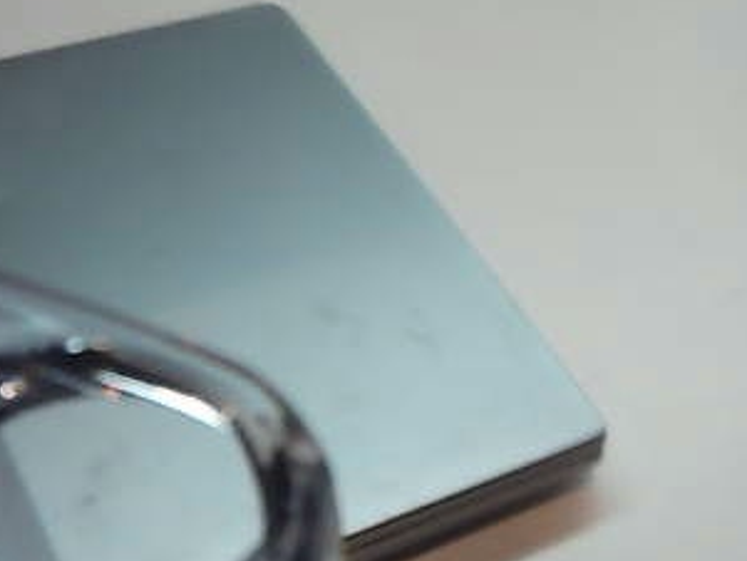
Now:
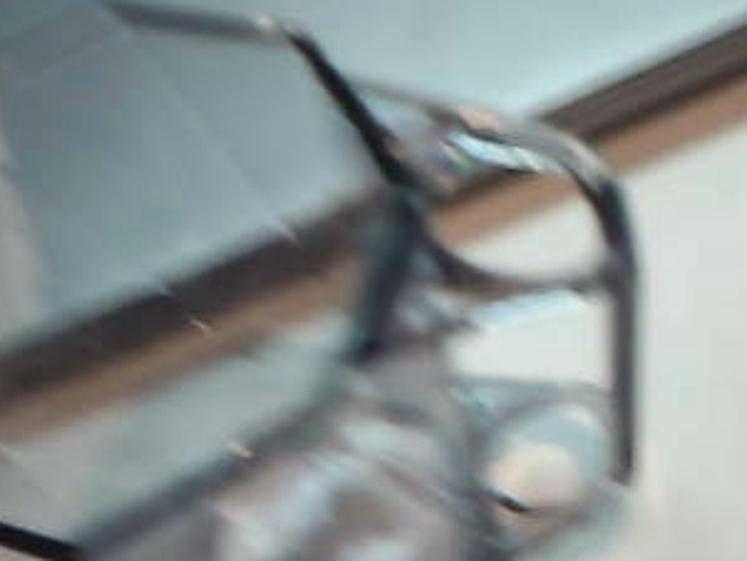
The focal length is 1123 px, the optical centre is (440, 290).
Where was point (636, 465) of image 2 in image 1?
out of view
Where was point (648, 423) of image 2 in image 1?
out of view
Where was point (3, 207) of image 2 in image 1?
out of view
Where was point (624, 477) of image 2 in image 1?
out of view
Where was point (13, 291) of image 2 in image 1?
out of view
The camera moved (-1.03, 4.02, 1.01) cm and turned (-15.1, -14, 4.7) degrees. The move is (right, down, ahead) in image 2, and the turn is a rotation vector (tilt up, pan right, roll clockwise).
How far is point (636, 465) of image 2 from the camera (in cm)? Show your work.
In image 1: out of view, so can't triangulate
Depth by eye ≈ 22.0 cm
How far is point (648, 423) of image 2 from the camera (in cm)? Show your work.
In image 1: out of view, so can't triangulate
Depth by eye ≈ 22.4 cm
